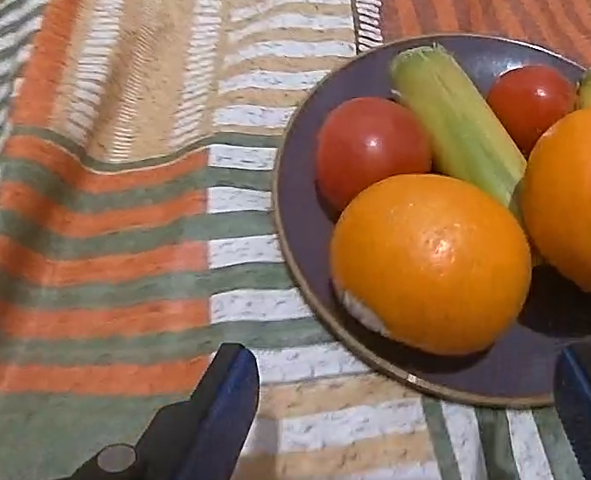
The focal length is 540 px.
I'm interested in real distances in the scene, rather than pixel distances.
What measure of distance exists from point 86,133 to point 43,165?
3.4cm

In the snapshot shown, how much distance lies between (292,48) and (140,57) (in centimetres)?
8.9

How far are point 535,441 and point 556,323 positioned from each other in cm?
5.1

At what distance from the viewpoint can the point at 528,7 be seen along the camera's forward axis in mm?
316

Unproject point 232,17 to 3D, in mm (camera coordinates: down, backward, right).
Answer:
(-137, -315, -44)

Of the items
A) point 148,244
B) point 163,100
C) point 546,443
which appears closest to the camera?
point 546,443

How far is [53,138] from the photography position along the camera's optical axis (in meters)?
0.228

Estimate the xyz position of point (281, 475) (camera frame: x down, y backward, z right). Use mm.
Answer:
(82, -178, -8)

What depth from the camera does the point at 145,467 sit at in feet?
0.263

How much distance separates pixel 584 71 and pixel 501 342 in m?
0.164

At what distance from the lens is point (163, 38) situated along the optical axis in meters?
0.302

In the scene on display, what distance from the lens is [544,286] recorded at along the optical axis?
210mm

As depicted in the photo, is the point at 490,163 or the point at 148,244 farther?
the point at 148,244

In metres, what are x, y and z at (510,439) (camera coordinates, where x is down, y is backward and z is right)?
(0.075, -0.178, 0.076)

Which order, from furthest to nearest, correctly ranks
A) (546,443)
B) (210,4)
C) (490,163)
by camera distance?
(210,4) > (490,163) > (546,443)

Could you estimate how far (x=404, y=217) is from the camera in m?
0.159

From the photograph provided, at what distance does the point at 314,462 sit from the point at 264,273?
7.7 cm

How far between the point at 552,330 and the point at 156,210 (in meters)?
0.178

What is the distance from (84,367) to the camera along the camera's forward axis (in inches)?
7.99

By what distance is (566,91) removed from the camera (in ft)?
0.701

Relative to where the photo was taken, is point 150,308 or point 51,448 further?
point 150,308

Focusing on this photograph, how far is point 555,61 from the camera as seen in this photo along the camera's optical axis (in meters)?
0.257
